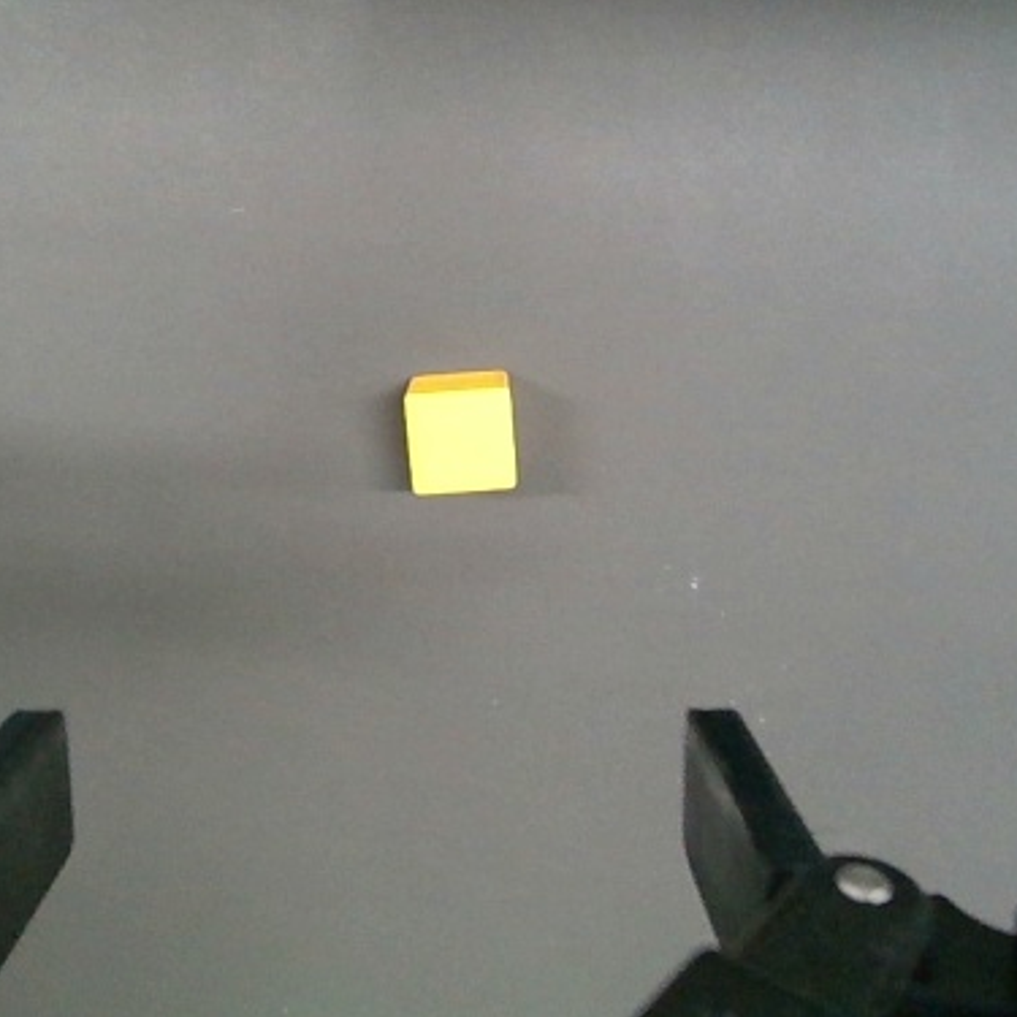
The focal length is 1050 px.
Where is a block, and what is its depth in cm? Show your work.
Position in the image: (456, 410)
Edge pixels: (406, 437), (515, 428)
Apparent size = √((515 - 406)² + (437 - 428)²) = 109 px
Real size ≈ 5.1 cm
Distance = focal length · real size / apparent size = 1050 · 5.1 / 109 = 49.1 cm
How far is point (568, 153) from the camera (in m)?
0.523
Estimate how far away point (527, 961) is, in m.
0.596
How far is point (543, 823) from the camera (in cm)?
58.2
